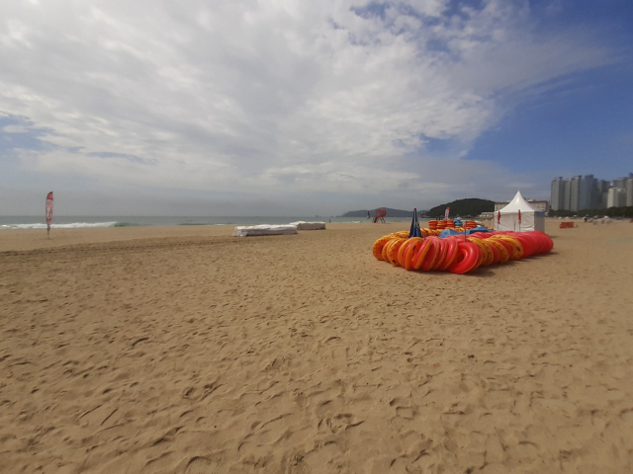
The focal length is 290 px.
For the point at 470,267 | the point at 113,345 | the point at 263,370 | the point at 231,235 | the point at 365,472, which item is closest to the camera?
the point at 365,472

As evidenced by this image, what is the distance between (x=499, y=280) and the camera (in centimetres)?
603

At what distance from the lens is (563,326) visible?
3619 millimetres

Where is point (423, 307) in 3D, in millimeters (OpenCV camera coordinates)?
(1610, 1061, 4395)

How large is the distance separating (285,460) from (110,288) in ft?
17.4

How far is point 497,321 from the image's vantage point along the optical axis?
12.5ft

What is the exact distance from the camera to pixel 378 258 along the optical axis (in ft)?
28.2

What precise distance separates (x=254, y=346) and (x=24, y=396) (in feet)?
6.50

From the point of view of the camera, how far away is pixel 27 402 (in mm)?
2445

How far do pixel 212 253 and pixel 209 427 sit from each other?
28.3 ft

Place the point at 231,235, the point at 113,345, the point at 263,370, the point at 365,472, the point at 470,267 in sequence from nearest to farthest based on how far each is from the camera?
1. the point at 365,472
2. the point at 263,370
3. the point at 113,345
4. the point at 470,267
5. the point at 231,235

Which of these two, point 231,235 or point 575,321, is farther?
point 231,235

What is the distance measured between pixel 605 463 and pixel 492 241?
7128 mm

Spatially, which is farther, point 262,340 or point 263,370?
point 262,340

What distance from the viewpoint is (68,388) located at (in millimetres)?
2625

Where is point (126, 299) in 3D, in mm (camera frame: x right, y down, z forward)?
(-3230, 1066, 4969)

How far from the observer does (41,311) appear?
14.4 ft

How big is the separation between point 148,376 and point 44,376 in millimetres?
1012

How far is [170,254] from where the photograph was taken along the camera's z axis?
9.78m

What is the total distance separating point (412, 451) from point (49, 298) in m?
6.02

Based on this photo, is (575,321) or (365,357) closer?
(365,357)

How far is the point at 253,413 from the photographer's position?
7.42 ft

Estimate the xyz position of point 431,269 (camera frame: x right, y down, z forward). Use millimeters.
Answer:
(2706, 755, 6879)
